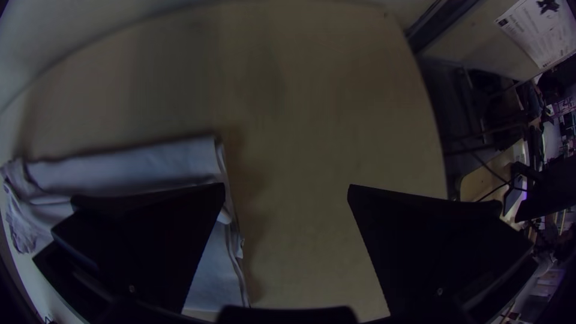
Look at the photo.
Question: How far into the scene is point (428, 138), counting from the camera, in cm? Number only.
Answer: 23.4

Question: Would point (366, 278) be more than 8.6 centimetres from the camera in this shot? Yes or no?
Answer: Yes

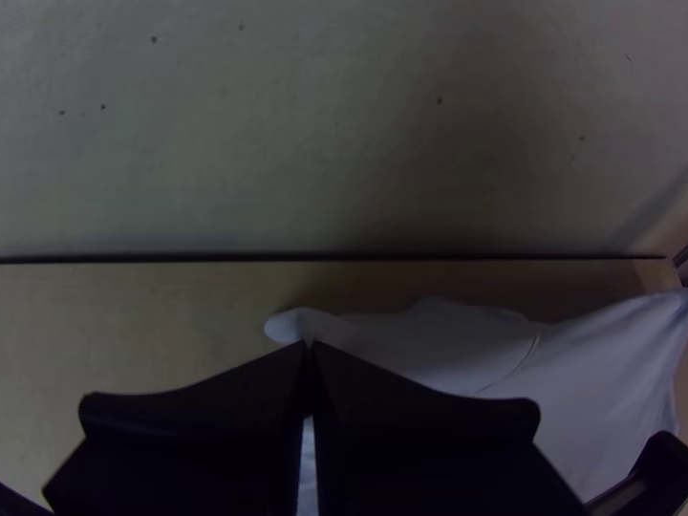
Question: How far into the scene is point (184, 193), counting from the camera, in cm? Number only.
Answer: 20.9

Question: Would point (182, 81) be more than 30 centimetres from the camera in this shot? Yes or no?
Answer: No

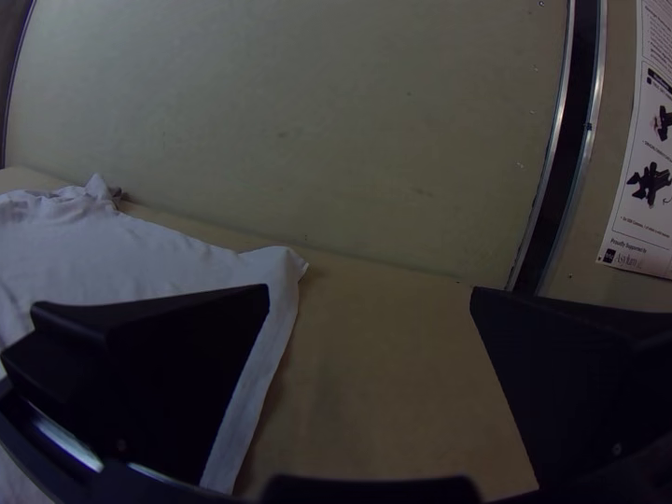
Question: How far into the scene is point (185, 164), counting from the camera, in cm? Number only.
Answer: 55.4

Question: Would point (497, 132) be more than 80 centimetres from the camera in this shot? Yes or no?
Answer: No

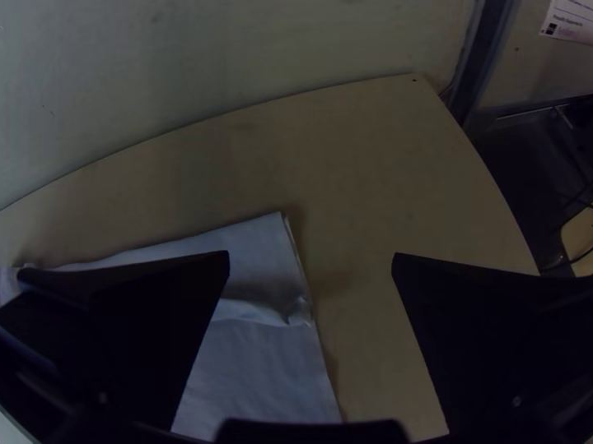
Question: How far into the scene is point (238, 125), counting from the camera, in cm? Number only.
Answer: 39.7

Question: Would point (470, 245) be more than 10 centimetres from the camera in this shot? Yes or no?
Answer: Yes

